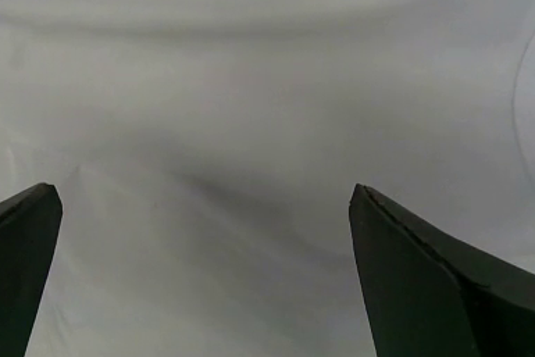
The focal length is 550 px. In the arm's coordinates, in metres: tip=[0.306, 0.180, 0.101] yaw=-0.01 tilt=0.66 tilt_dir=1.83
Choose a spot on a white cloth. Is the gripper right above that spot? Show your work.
White cloth: pixel (227, 4)
Where the gripper would land: (254, 125)
Offset right in the image ≈ -0.012 m
Offset up in the image ≈ 0.050 m
Image right, in the arm's axes = (cos(yaw), sin(yaw)) = (cos(-0.01), sin(-0.01)) = (1.000, -0.010)
Image up, in the arm's axes = (-sin(yaw), cos(yaw)) = (0.010, 1.000)
Move = offset right × image right + offset up × image up = -0.012 × (1.000, -0.010) + 0.050 × (0.010, 1.000) = (-0.011, 0.050) m
New position = tip + move = (0.306, 0.180) + (-0.011, 0.050) = (0.295, 0.230) m
Length of the move = √((-0.011)² + 0.050²) = 0.051 m
Lined up (within 0.02 m)? 0.051 ≥ 0.02, so no
